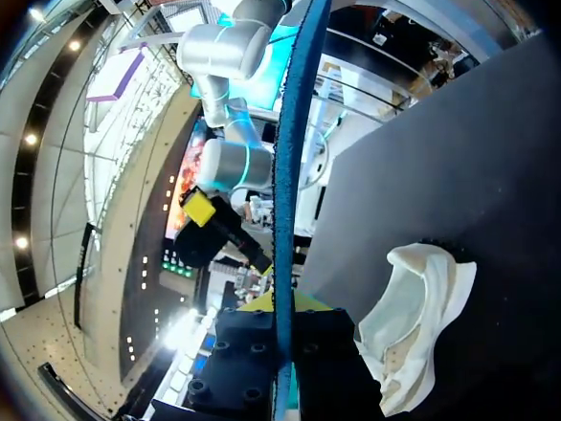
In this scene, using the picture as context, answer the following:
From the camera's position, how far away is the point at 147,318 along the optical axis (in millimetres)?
5522

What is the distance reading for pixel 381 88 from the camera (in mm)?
1557

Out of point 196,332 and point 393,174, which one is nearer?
point 393,174

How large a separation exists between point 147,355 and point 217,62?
8180 millimetres

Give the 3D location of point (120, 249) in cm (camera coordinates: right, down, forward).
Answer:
(-498.7, 118.2, 475.2)

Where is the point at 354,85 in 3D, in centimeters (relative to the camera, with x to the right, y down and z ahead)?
(71.2, -121.9, 160.3)

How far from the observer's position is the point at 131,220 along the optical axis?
5.078 m

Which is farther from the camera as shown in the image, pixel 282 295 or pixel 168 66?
pixel 168 66

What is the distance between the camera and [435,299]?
0.149m

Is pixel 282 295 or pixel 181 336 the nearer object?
pixel 282 295

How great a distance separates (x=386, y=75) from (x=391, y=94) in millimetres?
229

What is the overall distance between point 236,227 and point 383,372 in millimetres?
271

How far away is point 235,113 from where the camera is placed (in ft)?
1.626

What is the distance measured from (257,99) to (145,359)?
26.279 ft

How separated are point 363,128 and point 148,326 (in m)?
8.669

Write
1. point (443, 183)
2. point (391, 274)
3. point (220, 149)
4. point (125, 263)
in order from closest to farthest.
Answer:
point (443, 183), point (391, 274), point (220, 149), point (125, 263)

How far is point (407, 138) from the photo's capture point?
1.274ft

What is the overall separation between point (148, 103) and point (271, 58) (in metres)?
5.174

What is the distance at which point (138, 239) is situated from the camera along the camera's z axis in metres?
5.343

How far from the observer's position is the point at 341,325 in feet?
0.237

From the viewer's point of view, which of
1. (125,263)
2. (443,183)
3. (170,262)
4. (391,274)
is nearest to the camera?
(443,183)

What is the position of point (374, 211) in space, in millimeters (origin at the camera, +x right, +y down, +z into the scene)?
(245, 3, 487)

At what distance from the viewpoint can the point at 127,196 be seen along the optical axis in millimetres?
4905
